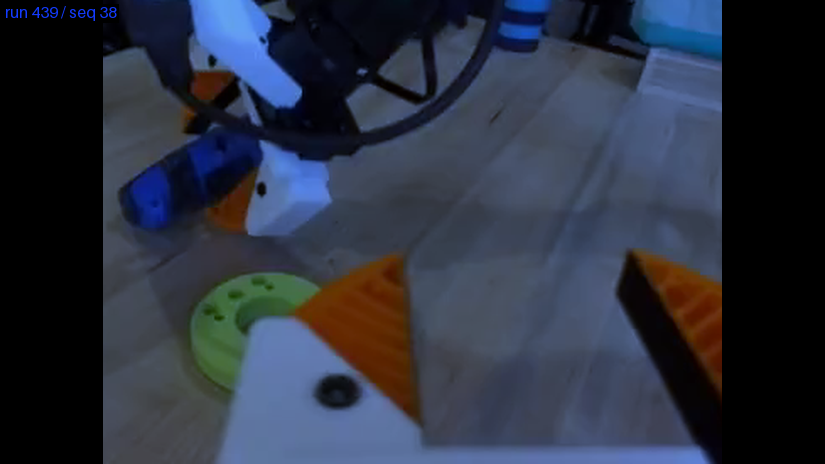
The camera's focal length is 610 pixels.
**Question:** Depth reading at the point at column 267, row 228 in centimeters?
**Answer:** 39.8 cm

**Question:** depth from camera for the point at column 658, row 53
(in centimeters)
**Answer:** 79.2 cm

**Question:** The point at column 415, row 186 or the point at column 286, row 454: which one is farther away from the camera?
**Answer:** the point at column 415, row 186

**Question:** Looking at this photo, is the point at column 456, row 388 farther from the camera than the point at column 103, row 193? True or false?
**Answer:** false

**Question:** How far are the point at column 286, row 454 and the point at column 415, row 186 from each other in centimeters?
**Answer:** 45.4 cm

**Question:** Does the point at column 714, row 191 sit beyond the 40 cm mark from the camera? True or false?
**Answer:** true

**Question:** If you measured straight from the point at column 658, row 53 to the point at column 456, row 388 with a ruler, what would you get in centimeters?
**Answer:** 60.1 cm

